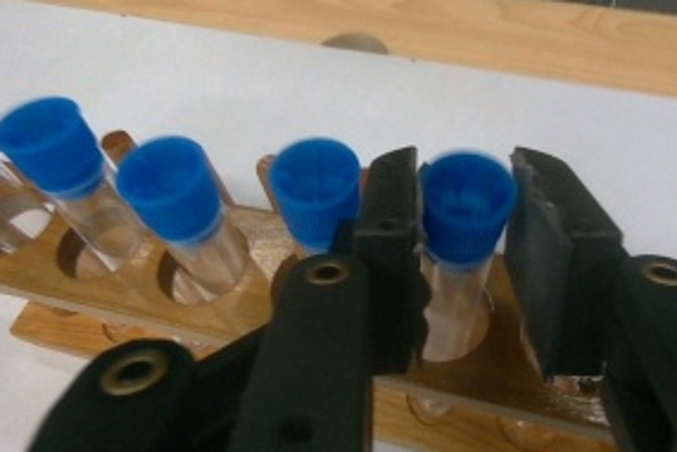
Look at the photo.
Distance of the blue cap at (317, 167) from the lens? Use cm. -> The depth is 8.2 cm.
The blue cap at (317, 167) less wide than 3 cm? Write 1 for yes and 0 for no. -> 1
